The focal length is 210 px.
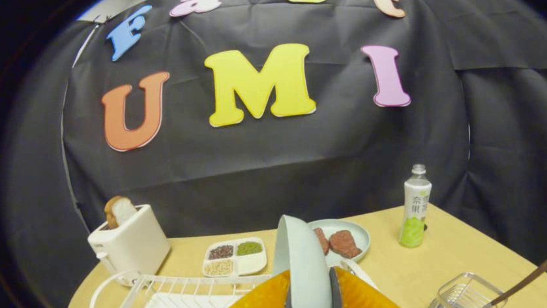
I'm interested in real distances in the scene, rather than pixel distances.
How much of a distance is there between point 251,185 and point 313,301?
618 millimetres

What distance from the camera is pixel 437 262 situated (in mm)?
282

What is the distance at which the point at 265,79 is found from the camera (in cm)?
67.3

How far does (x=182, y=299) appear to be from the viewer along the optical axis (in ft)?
0.951

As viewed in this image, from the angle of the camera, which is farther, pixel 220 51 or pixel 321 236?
pixel 220 51

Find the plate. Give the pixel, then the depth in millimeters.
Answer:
(304, 285), 93 millimeters

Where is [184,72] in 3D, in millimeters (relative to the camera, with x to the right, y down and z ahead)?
(-331, -345, 653)

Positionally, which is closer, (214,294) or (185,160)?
(214,294)

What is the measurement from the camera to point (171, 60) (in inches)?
25.31

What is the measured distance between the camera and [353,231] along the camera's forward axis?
497mm

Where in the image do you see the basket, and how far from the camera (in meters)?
(465, 303), 0.130 meters

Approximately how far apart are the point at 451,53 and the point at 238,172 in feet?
3.830

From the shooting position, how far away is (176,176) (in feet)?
2.219

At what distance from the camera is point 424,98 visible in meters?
0.688

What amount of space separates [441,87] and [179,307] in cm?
122.6

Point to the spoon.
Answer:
[521, 285]

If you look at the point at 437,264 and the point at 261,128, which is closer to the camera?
the point at 437,264

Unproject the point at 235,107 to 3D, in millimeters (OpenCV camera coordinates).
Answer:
(-129, -178, 675)

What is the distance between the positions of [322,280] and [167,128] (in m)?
0.721

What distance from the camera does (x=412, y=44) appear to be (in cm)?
66.0

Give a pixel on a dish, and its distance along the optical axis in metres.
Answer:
[356, 233], 0.484 metres
